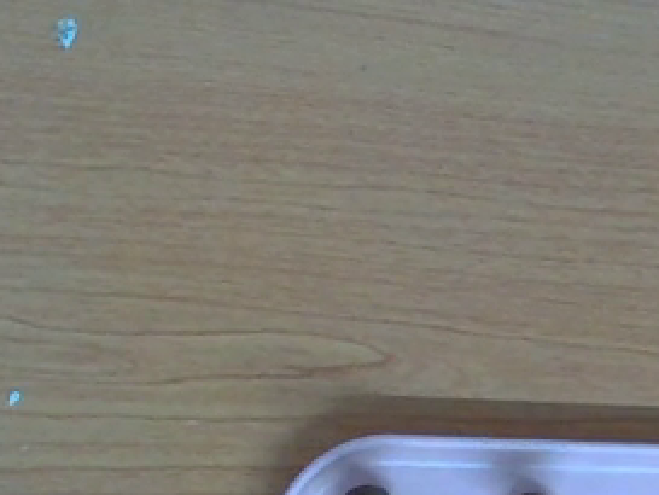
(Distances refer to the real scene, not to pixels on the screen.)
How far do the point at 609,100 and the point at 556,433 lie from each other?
0.352 feet

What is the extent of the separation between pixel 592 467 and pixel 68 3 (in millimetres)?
210

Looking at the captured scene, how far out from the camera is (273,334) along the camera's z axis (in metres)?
0.286

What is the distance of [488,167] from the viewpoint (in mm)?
294

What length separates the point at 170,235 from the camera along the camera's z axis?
288 millimetres

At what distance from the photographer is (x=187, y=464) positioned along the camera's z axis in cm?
28.1

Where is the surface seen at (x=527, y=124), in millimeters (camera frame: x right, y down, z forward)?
(63, -39, 296)

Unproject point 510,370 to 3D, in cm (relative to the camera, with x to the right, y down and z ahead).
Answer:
(5.6, 3.8, 28.8)

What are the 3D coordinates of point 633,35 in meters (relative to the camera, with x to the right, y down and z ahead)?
(0.098, -0.068, 0.300)

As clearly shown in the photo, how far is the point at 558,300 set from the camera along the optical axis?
290mm

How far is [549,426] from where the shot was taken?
0.286 metres

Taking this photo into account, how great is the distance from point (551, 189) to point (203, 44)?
114 millimetres

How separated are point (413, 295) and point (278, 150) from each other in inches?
2.35

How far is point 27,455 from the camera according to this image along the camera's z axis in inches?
11.02

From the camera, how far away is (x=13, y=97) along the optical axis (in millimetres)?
291

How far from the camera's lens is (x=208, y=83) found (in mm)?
293

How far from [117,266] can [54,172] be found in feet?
0.107
